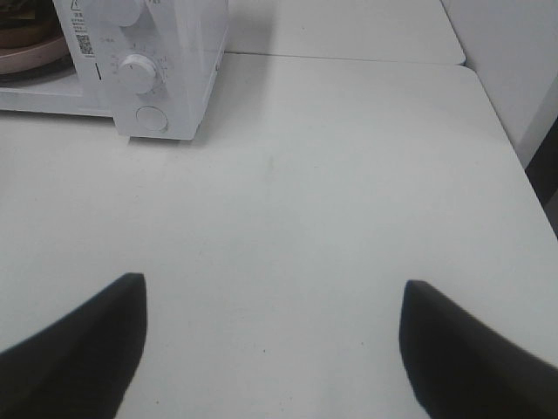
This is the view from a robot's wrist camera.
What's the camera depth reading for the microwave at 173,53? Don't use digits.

Forty-four centimetres

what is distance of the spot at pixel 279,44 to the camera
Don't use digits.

Seventy-one centimetres

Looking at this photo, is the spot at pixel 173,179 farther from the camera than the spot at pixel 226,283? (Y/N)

Y

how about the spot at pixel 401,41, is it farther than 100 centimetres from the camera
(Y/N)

N

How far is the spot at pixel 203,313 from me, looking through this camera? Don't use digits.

Thirty-eight centimetres

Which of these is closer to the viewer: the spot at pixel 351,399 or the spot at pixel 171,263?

The spot at pixel 351,399

